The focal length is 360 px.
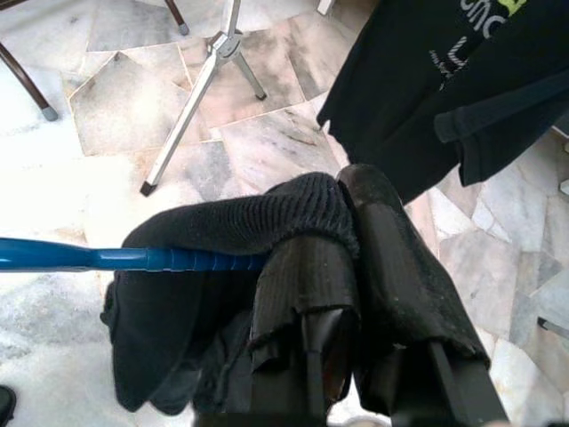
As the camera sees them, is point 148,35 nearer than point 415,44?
No

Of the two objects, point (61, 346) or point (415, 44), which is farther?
point (61, 346)

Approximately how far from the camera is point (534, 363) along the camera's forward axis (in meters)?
0.995

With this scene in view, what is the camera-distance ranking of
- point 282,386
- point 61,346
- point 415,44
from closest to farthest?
point 282,386
point 415,44
point 61,346

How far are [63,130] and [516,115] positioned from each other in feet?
2.915

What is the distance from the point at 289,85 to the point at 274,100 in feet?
0.289

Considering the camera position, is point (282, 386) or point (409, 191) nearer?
point (282, 386)

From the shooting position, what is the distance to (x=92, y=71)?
0.905 metres

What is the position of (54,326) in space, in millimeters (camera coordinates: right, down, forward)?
(-448, 224, 684)

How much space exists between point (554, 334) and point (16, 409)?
52.49 inches

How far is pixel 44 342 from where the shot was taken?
0.670 meters

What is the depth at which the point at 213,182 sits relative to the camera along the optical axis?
0.896 m

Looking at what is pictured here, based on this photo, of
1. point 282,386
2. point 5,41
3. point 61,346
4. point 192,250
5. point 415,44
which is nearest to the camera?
point 282,386

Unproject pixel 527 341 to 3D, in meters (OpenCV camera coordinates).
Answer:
(0.687, 0.373, 1.017)

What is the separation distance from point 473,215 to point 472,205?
0.036 m

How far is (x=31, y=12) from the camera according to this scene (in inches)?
36.00

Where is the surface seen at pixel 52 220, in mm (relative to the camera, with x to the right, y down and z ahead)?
(-497, 21, 753)

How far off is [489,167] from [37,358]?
2.666 ft

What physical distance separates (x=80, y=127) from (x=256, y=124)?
1.442 ft

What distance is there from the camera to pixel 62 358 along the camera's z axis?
0.669 meters

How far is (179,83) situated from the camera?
978 millimetres

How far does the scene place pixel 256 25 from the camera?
3.833ft

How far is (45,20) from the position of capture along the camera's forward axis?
0.920 metres
